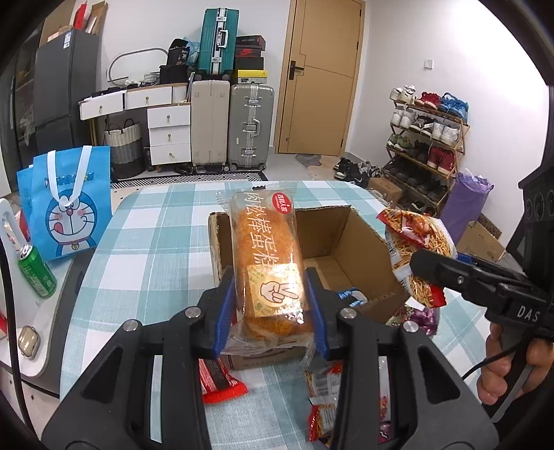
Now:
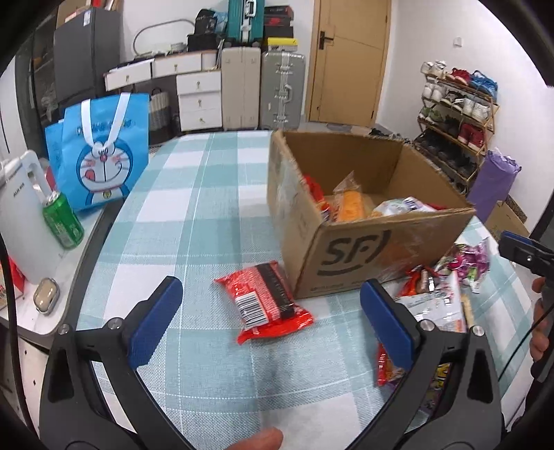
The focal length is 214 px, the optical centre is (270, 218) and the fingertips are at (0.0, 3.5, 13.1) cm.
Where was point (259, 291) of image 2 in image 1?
[198, 367]
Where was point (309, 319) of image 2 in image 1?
[244, 389]
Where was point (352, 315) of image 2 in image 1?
[287, 383]
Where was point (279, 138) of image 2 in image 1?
[213, 224]
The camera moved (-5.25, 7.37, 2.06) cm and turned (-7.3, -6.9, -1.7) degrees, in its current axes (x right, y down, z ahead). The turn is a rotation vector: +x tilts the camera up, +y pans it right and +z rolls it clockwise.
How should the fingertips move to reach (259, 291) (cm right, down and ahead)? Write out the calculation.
Same point in image 1: (198, 367)
Lens distortion: too large to triangulate
Depth by eye ~ 20.5 cm
Right of the camera ~ -1.2 cm
Down from the camera ~ 7.4 cm
Offset = (right, down, depth) - fingertips = (-1.2, 7.4, 20.5) - (0.0, 3.5, 13.1) = (-1.2, 3.9, 7.4) cm
If I closed now, would that point be between the fingertips? no
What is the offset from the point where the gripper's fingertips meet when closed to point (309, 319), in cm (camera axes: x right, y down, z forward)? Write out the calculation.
Same point in image 1: (244, 389)
Lens distortion: too large to triangulate
Depth by eye ~ 19.8 cm
Right of the camera ~ 3.9 cm
Down from the camera ~ 10.4 cm
Offset = (right, down, depth) - fingertips = (3.9, 10.4, 19.8) - (0.0, 3.5, 13.1) = (3.9, 6.9, 6.7) cm
If I closed now, would that point be between the fingertips? no
